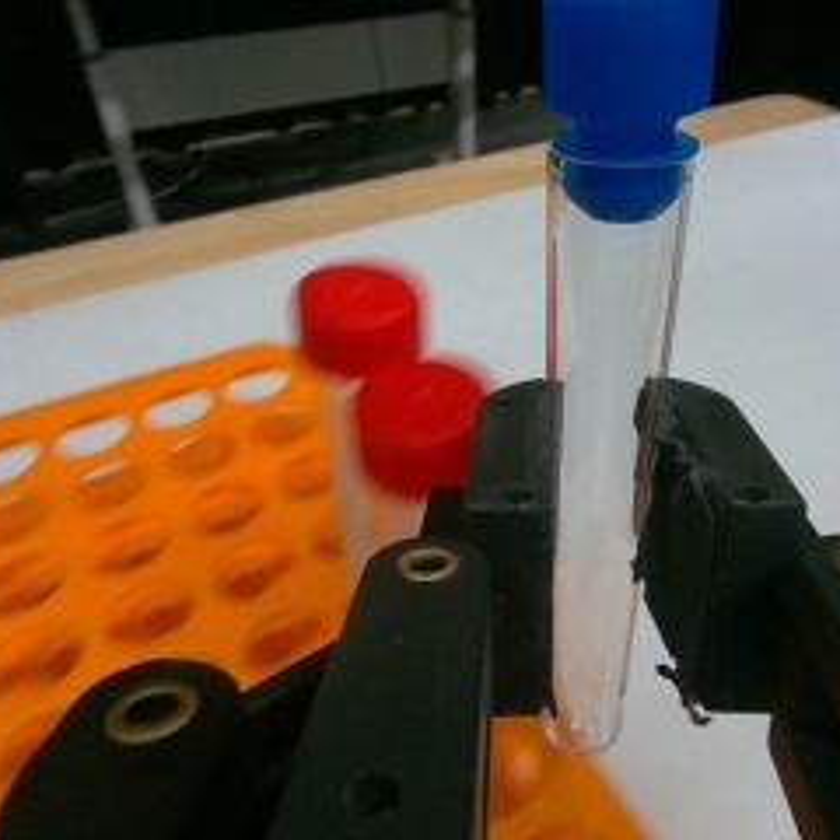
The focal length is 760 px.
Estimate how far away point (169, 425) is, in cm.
21.0
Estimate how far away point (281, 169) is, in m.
1.941
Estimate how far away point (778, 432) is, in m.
0.288
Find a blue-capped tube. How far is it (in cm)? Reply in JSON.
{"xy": [628, 47], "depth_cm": 5.4}
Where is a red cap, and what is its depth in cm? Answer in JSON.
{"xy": [355, 295], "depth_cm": 11.9}
